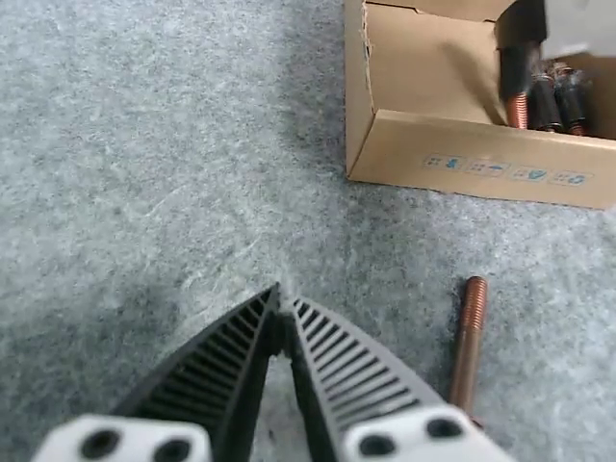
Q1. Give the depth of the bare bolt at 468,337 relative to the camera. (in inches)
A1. The depth is 7.5 in.

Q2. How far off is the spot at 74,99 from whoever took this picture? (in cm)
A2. 22.9 cm or so.

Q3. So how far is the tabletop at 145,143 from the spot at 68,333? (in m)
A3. roughly 0.099 m

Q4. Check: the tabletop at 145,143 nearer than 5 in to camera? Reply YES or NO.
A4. NO

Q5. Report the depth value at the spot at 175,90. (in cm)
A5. It's about 24.2 cm away.

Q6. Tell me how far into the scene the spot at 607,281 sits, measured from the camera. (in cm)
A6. It's 22.3 cm away.

